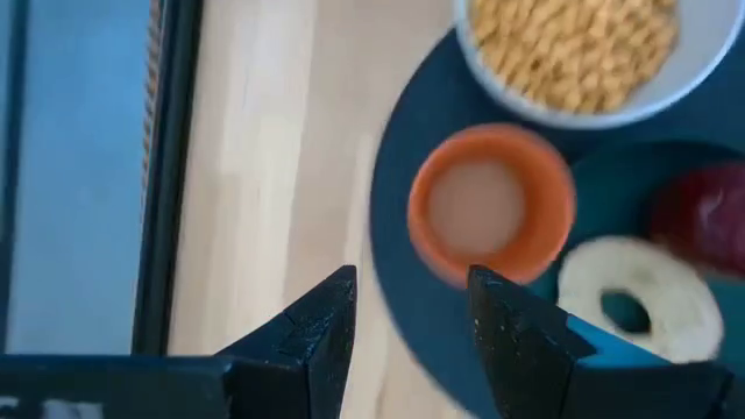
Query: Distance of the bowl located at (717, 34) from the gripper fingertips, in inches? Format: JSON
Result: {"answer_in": 9.2}
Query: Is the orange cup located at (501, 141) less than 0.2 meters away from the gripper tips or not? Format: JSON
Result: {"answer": true}
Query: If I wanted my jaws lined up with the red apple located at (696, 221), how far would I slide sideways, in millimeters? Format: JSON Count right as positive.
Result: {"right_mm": 162}
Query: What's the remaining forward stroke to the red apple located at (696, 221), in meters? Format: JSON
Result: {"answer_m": 0.090}
